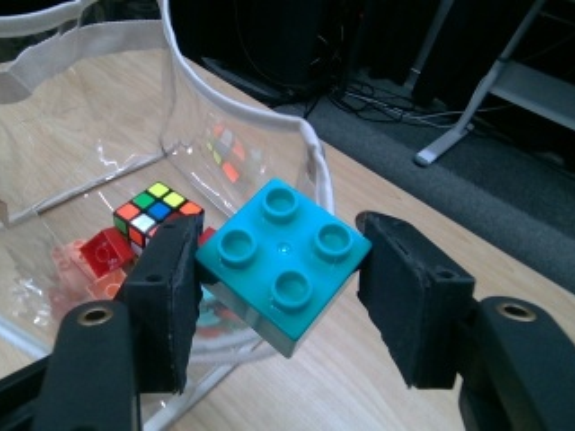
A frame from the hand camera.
Give the depth of the colour cube @ <159, 203> relative to the camera. (Unit: meters) Round it. Digits only.
0.34
Teleop here, how wide is the teal block @ <279, 259> so I can set the jaws in meters? Round it. Digits only.
0.03
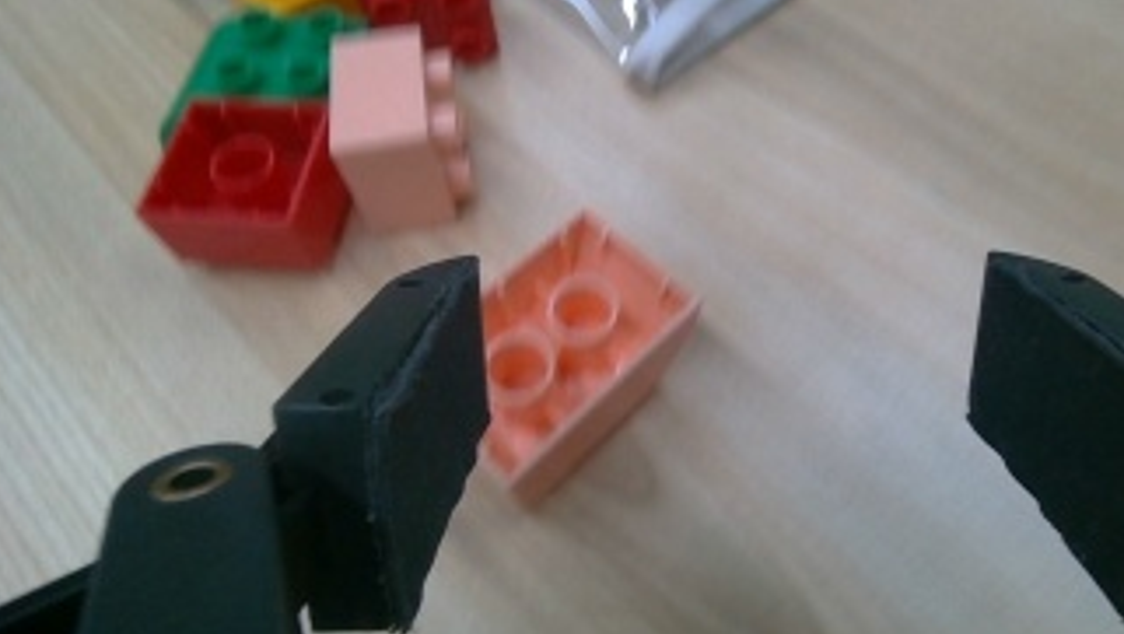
Give the depth of the orange rectangular plastic building brick @ <400, 152> relative to the camera. (Unit: meters) Round it. Digits only.
0.15
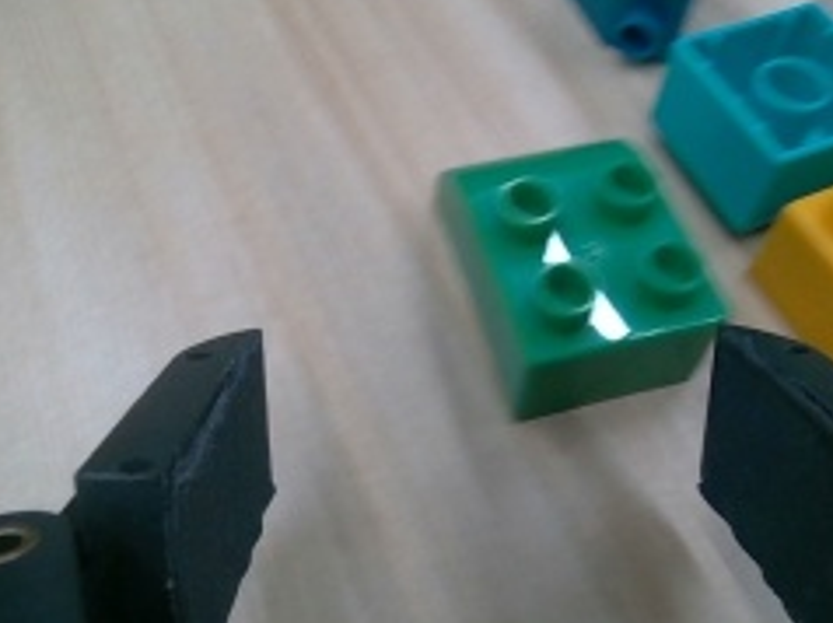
Give the depth of the green brick relative to the camera. (Unit: meters) Round it. Digits only.
0.11
